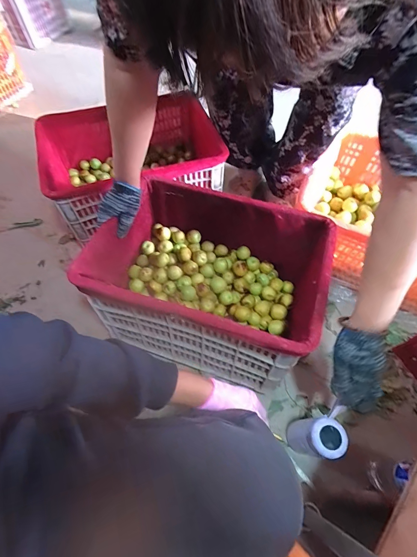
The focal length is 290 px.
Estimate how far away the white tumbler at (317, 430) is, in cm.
60.5
